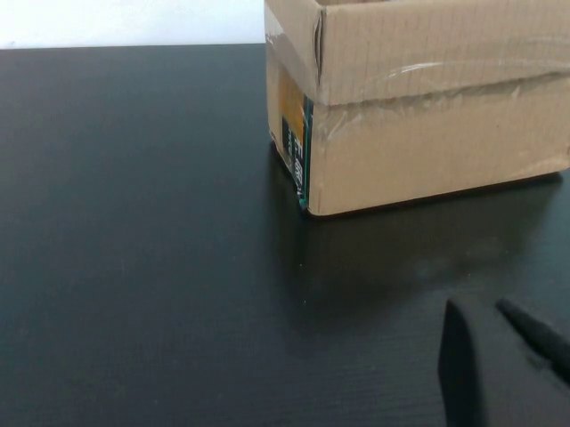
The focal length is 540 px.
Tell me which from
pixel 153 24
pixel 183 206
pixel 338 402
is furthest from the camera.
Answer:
pixel 153 24

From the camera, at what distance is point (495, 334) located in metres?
0.092

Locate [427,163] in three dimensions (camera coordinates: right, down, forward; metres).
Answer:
(0.092, -0.037, 0.342)

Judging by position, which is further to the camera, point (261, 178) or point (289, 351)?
point (261, 178)

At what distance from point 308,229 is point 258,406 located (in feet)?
0.411

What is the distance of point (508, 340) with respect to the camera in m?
0.090

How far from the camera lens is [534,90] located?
326 millimetres

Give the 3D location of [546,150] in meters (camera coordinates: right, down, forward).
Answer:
(0.177, -0.047, 0.363)

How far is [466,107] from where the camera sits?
32.0 centimetres

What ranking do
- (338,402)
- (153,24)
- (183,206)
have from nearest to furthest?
(338,402) → (183,206) → (153,24)

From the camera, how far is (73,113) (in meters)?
0.460

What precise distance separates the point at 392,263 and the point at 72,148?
0.858 feet

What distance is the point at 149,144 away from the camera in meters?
0.420

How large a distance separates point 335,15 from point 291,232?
5.33 inches

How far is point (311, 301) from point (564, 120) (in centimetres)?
20.5

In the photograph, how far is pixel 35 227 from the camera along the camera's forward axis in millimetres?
346

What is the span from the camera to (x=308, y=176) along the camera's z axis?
0.329 meters

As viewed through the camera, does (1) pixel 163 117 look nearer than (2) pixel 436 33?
No

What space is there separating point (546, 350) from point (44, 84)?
514 millimetres

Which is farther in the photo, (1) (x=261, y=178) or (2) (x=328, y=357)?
(1) (x=261, y=178)

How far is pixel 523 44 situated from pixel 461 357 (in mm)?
264

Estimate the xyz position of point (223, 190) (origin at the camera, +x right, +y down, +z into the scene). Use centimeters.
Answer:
(-4.0, -2.1, 37.2)

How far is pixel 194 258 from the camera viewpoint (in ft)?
1.054
